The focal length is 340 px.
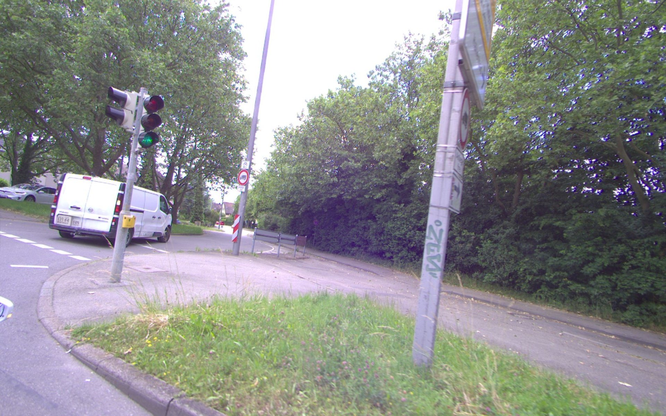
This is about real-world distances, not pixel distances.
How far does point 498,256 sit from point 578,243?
9.71 ft

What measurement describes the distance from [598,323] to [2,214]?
21.8m

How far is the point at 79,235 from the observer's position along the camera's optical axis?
9.62 m

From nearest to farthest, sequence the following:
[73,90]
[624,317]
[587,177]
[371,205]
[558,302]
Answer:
1. [624,317]
2. [558,302]
3. [73,90]
4. [587,177]
5. [371,205]

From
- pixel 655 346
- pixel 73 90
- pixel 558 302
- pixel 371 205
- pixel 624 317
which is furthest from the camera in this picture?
pixel 371 205

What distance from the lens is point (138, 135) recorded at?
5.62 meters

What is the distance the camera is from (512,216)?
1651cm

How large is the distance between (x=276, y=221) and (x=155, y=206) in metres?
30.3

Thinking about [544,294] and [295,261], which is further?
[295,261]

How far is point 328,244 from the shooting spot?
90.6 feet

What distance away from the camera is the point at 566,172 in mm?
14443

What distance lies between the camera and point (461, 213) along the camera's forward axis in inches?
145

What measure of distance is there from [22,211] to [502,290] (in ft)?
68.8

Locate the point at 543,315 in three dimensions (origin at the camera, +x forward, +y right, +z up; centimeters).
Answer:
(1080, 660, -297)

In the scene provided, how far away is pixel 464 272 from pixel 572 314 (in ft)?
21.8

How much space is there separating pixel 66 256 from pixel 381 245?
1663cm

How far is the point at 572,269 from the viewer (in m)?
12.6

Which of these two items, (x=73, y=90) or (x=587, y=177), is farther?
(x=587, y=177)

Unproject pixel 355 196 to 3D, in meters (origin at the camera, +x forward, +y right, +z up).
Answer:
(22.49, 1.35, 1.34)

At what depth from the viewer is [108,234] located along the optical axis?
31.9 ft

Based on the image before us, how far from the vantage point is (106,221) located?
9.79 meters

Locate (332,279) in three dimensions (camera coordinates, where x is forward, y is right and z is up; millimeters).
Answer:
(11833, -86, -2077)

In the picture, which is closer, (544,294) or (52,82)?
(544,294)
